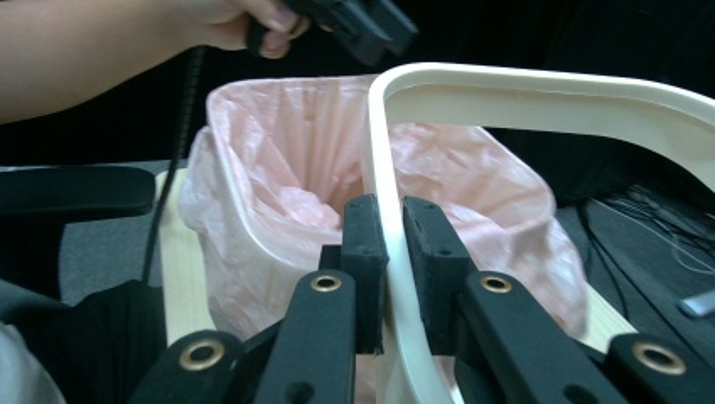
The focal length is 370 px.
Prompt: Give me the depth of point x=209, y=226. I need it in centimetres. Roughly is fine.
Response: 19

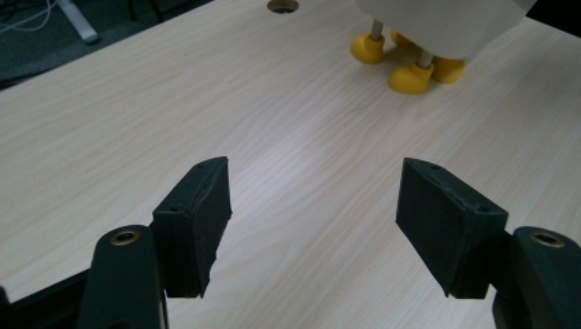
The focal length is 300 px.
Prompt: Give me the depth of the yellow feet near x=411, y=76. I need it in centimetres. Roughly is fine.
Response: 34

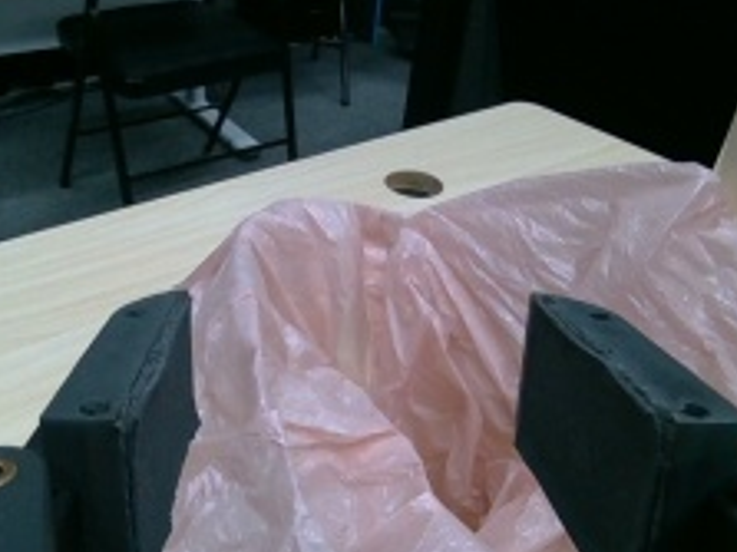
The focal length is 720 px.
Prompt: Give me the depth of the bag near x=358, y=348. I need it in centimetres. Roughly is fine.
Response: 26

